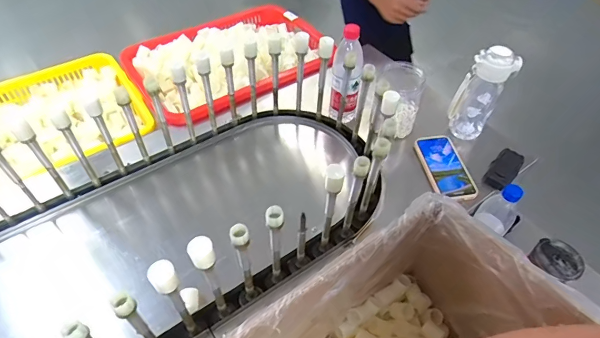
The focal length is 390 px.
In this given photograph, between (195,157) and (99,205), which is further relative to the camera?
(195,157)

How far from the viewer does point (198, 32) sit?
110.4cm

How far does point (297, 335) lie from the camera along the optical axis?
569 millimetres

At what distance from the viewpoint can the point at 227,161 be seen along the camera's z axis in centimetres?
93.7

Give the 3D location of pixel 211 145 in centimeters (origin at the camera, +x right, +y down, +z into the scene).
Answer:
(-20.1, -5.4, 87.5)

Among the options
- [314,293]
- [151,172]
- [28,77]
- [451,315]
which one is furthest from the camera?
[28,77]

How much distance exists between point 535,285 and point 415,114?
0.45 metres

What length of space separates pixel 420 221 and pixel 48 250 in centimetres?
67.6

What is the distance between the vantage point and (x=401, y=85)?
818 mm

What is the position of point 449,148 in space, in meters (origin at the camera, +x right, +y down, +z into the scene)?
(0.322, -0.045, 0.832)

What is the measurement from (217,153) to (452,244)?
561 mm

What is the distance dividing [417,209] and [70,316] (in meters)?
0.69

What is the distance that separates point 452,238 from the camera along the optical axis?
529mm

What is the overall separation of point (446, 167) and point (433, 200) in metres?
0.29

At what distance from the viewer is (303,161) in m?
1.01

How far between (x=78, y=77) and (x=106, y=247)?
1.628 ft

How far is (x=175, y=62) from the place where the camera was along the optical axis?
1037mm

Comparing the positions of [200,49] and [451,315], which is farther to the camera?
[200,49]

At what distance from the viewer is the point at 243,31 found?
1134 millimetres

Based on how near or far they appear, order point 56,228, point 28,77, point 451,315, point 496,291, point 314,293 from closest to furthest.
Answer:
1. point 314,293
2. point 496,291
3. point 451,315
4. point 56,228
5. point 28,77

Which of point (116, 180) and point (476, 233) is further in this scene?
point (116, 180)

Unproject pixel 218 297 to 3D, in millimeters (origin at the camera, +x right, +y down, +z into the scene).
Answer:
(-121, 191, 575)

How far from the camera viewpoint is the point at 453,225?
1.711ft
